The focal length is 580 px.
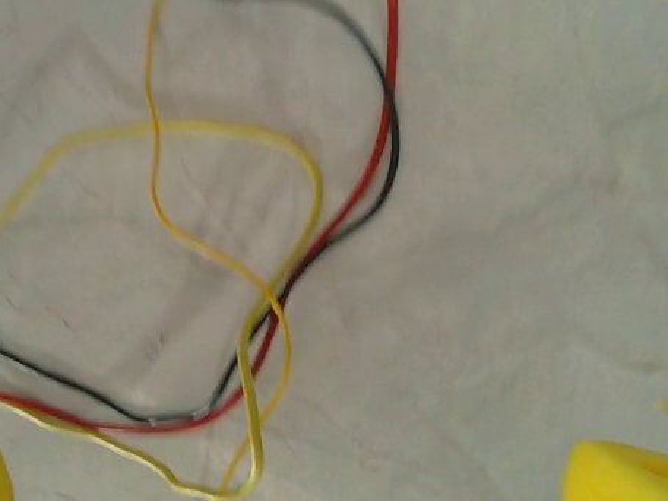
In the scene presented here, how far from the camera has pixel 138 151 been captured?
0.687 feet

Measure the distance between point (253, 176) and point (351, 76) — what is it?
4.7cm

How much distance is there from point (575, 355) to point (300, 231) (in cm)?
9.3

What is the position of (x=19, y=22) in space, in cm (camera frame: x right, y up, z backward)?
(-12.8, 9.3, -22.2)

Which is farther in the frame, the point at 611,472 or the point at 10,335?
the point at 10,335

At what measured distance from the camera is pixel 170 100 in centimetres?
20.7

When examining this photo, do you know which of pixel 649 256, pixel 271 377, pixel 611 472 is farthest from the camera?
pixel 271 377

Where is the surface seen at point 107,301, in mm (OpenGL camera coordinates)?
(-86, -19, -210)

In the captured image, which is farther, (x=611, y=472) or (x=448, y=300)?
(x=448, y=300)

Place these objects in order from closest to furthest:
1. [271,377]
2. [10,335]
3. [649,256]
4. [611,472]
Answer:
[611,472] < [649,256] < [271,377] < [10,335]

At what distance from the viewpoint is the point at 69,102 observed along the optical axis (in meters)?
0.216

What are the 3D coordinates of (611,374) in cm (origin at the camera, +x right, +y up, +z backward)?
(8.1, -3.7, -17.7)

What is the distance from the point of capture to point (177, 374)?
20.4cm

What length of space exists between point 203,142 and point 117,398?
101 millimetres

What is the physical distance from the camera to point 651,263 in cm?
17.6

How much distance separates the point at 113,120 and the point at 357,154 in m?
0.095

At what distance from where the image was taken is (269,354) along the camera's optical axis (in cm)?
19.7

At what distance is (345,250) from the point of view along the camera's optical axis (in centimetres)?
19.3

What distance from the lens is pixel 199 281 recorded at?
203mm

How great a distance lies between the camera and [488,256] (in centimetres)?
18.4

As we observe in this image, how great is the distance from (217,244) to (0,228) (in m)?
0.096

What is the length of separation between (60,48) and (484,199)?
0.170 meters

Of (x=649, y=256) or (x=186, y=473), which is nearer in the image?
(x=649, y=256)
